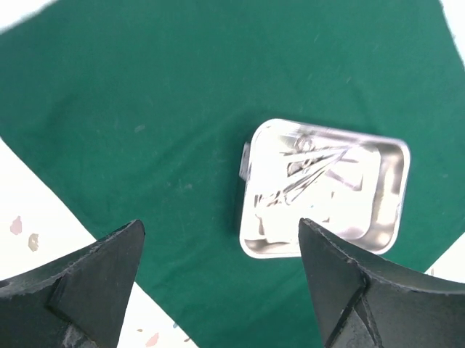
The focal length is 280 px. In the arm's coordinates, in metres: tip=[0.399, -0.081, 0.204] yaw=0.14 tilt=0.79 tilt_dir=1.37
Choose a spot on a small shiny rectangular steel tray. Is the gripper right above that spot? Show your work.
Small shiny rectangular steel tray: pixel (391, 196)
Spot straight below the gripper: (174, 180)
Gap right in the image ~ 0.307 m
Gap up in the image ~ -0.032 m
Image right, in the arm's axes = (cos(yaw), sin(yaw)) = (cos(0.14), sin(0.14)) = (0.990, 0.140)
Image up, in the arm's axes = (-sin(yaw), cos(yaw)) = (-0.140, 0.990)
Move = gap right * image right + gap up * image up = 0.307 * (0.990, 0.140) + (-0.032) * (-0.140, 0.990) = (0.308, 0.011) m
Target = tip + move = (0.399, -0.081) + (0.308, 0.011) = (0.707, -0.070) m
Length of the move = sqrt(0.308**2 + 0.011**2) = 0.308 m
Lined up (within 0.02 m)? 0.308 >= 0.02, so no
